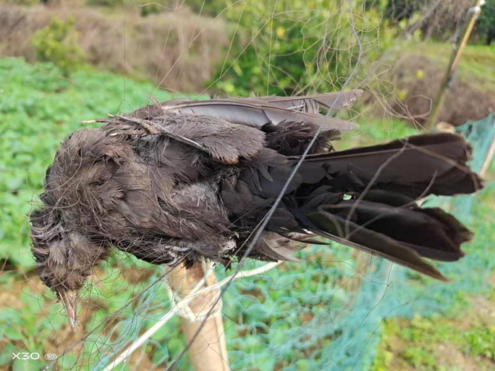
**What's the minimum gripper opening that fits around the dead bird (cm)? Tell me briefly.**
Just about 8.7 cm.

